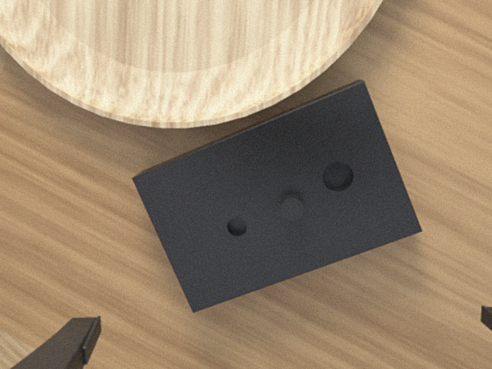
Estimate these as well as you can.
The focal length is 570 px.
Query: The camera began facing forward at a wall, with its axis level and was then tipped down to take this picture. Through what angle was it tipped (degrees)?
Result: 78
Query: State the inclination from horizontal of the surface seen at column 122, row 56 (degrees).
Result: 0
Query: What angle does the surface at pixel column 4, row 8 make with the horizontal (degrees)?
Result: 25
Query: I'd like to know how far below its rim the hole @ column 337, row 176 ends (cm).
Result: 0.6
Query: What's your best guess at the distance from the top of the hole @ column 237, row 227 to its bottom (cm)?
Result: 0.6
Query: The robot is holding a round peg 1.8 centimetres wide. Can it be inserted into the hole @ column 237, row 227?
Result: Nope.
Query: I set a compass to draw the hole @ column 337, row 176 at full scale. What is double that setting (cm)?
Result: 1.4
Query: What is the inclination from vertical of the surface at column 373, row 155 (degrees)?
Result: 90
